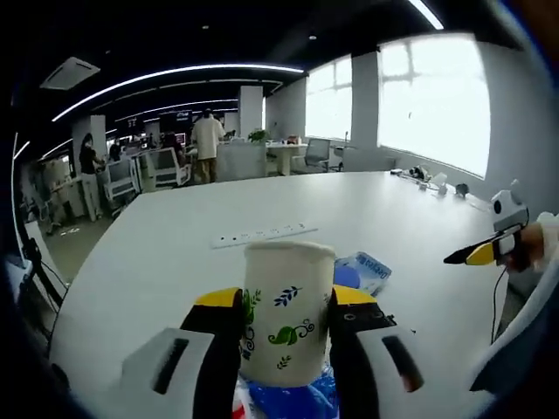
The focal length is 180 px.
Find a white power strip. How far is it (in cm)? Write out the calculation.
Location: (225, 240)
Opposite edges: (211, 243), (311, 227)
Apparent size = sqrt((311 - 211)^2 + (243 - 227)^2) = 101 px
Actual size ≈ 28.6 cm
Distance from the camera = focal length * actual size / apparent size = 180 * 28.6 / 101 = 51.0 cm
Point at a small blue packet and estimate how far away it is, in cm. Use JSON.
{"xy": [373, 274], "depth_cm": 32.6}
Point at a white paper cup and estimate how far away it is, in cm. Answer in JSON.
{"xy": [290, 274], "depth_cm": 8.0}
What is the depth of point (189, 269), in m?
0.352
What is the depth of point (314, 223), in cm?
56.4
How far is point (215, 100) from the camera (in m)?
5.062
